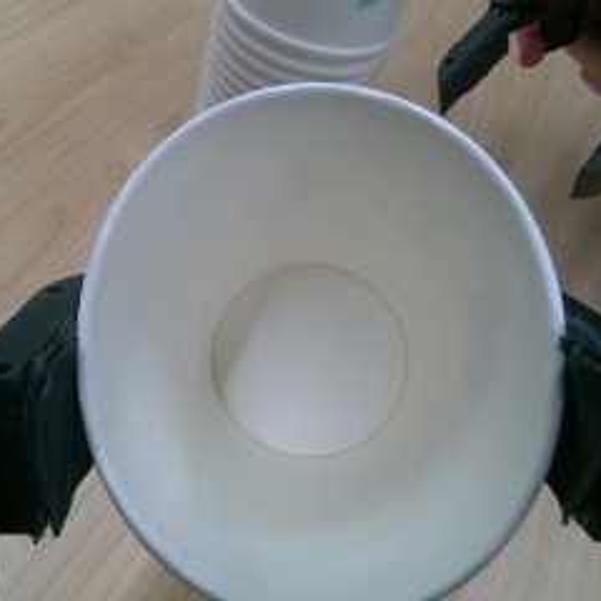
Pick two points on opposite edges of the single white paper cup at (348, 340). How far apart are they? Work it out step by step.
Physical size ≈ 7.1 cm
Opposite edges: (81, 340), (557, 340)
Size in the image = 557 - 81 = 476 px
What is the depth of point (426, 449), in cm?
9.7
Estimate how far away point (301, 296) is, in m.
0.13
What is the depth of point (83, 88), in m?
0.31
